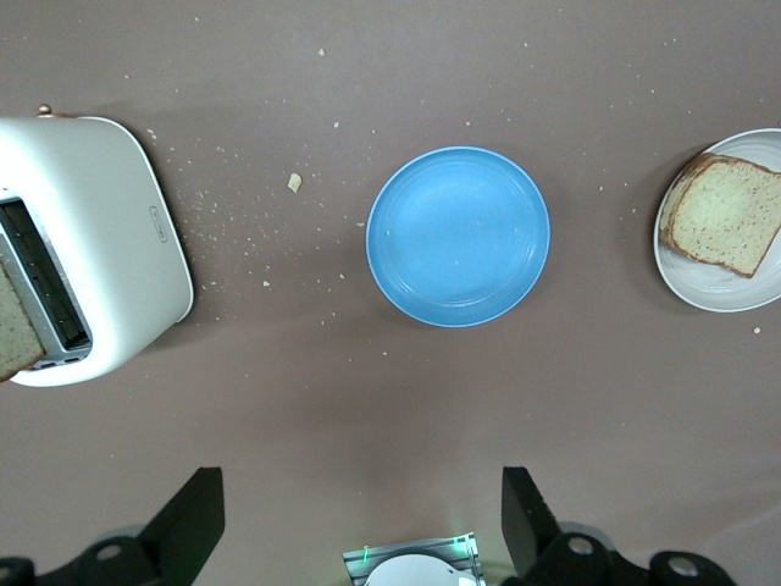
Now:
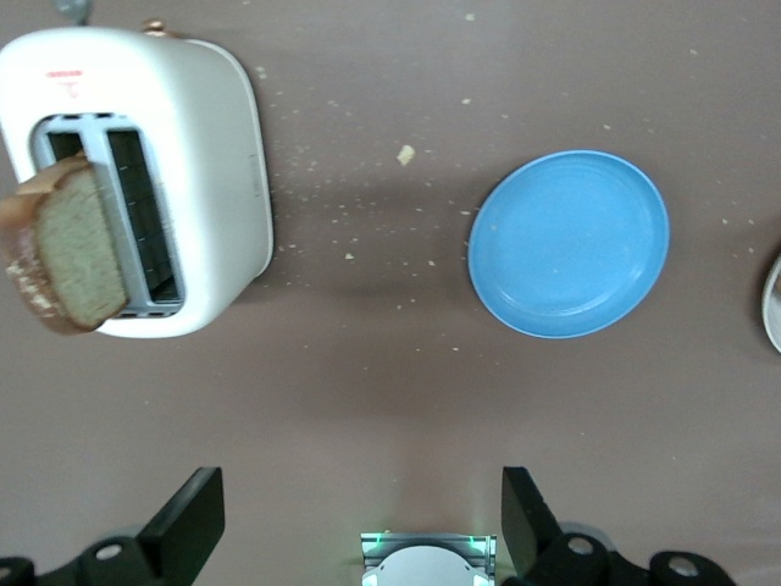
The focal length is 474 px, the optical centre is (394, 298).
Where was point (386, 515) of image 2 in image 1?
[361, 530]
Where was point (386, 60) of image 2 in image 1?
[257, 103]
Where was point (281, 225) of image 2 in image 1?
[199, 266]
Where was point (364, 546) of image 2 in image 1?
[348, 566]
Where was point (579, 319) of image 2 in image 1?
[490, 303]
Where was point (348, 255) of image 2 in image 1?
[265, 283]
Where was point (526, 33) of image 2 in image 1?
[374, 56]
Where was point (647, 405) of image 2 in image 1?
[582, 376]
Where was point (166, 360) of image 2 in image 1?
[122, 412]
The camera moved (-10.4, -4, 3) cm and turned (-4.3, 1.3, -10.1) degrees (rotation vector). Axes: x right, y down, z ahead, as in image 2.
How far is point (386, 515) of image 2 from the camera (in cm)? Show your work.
Same point in image 1: (361, 530)
Lens distortion: small
Corrected for the turn = (361, 530) rotated by (4.3, -1.3, 10.1) degrees = (316, 478)
Parallax in x = 316 − 386 = -70 px
Pixels from centre = 316 − 394 = -78 px
Depth = (focal length × move right − pixels from centre × move ahead) ÷ parallax = (474 × (-10.4) − (-78) × 3) ÷ (-70) = (-4929.6 − (-234)) ÷ (-70) = -4695.6 ÷ (-70) = 67.1 cm
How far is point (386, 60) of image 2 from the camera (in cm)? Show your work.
Same point in image 1: (257, 103)
Lens distortion: small
Corrected for the turn = (257, 103) rotated by (4.3, -1.3, 10.1) degrees = (281, 36)
Parallax in x = 281 − 386 = -105 px
Pixels from centre = 281 − 394 = -113 px
Depth = (focal length × move right − pixels from centre × move ahead) ÷ parallax = (474 × (-10.4) − (-113) × 3) ÷ (-105) = (-4929.6 − (-339)) ÷ (-105) = -4590.6 ÷ (-105) = 43.7 cm
